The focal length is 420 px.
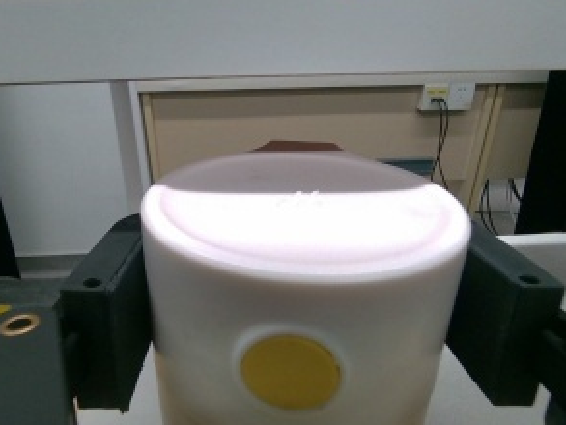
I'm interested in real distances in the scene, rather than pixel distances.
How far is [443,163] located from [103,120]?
119.6 cm

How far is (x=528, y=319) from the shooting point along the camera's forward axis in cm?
7.4

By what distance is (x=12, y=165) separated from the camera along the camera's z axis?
134.7cm

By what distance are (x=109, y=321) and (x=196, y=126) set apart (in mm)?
1389

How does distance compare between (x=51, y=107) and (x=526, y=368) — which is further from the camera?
(x=51, y=107)

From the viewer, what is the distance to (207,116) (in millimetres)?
1385

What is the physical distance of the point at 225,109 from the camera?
1382 millimetres

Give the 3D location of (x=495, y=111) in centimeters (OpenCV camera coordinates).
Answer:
(72.4, -34.9, 150.3)

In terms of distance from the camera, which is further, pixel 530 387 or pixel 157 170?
pixel 157 170

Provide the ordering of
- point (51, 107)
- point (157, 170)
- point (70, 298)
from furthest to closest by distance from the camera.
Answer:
point (157, 170), point (51, 107), point (70, 298)

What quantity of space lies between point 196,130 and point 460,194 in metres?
1.013

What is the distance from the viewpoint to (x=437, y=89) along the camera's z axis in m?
1.426

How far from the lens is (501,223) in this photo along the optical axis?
5.783ft

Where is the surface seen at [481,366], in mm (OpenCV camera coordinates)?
(37, 28, 81)

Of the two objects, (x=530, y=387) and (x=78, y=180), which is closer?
(x=530, y=387)

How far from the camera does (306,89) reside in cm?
139.1

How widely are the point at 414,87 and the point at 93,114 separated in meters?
1.057

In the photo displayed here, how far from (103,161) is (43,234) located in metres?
0.387

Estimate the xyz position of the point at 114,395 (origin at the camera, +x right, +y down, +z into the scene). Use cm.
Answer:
(-3.0, 3.2, 7.1)

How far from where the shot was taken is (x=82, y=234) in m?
1.489

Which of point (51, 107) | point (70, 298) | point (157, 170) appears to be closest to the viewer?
point (70, 298)

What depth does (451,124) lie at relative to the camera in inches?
59.40
